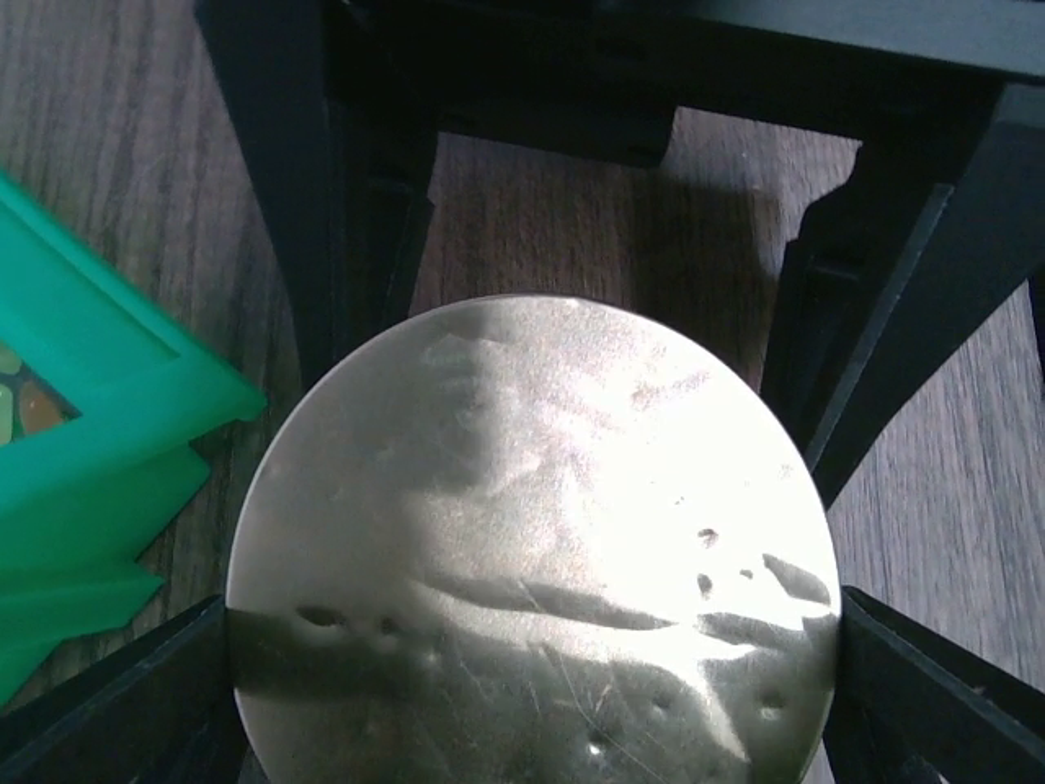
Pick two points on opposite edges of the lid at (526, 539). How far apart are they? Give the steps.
True span ~ 7.9 cm
Edges: (234, 539), (830, 539)
Apparent span = 830 - 234 = 596 px
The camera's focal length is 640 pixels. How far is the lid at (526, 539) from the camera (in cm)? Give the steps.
Distance = focal length * true span / apparent span = 640 * 7.9 / 596 = 8.5 cm
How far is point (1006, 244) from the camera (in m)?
0.08
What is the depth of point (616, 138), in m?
0.13
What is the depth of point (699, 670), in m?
0.08
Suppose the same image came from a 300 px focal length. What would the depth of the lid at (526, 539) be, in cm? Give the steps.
Distance = focal length * true span / apparent span = 300 * 7.9 / 596 = 4.0 cm
